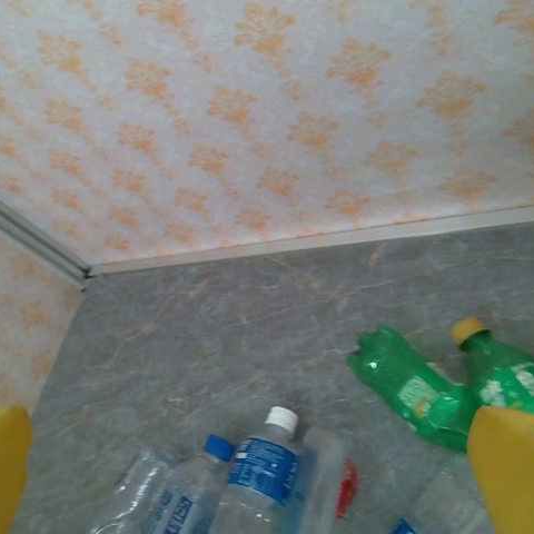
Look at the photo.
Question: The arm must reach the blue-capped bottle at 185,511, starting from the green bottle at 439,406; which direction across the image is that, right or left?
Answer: left

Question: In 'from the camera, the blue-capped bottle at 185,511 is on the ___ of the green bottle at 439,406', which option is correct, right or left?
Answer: left

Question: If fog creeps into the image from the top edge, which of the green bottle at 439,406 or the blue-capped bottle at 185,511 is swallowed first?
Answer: the green bottle

